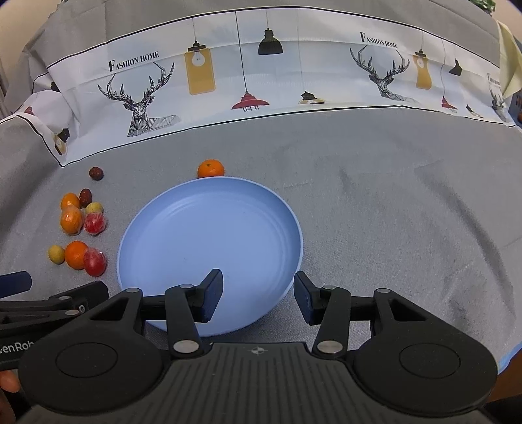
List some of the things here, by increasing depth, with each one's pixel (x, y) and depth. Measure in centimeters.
- orange fruit: [74, 251]; 24.3 cm
- yellow fruit: [55, 253]; 24.7 cm
- orange fruit: [71, 220]; 27.6 cm
- blue plate: [241, 228]; 28.0 cm
- yellow fruit: [95, 207]; 30.0 cm
- orange fruit: [71, 199]; 30.6 cm
- dark brown date: [85, 195]; 32.3 cm
- orange fruit: [210, 167]; 32.8 cm
- dark brown date: [96, 173]; 36.0 cm

